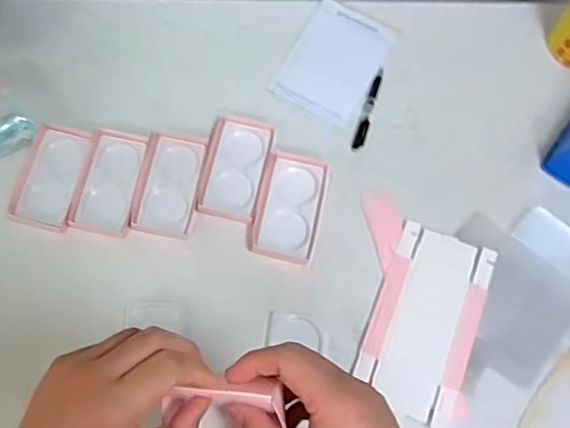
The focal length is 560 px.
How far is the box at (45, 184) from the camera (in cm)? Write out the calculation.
Edges: (65, 127), (33, 225)
Real span ≈ 14.1 cm
Span in the image = √((65 - 33)² + (225 - 127)²) = 103 px
Depth = focal length · real span / span in the image = 560 · 14.1 / 103 = 76.7 cm
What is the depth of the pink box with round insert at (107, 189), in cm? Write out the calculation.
Edges: (119, 131), (94, 233)
Real span ≈ 14.5 cm
Span in the image = √((119 - 94)² + (233 - 131)²) = 105 px
Depth = focal length · real span / span in the image = 560 · 14.5 / 105 = 77.3 cm
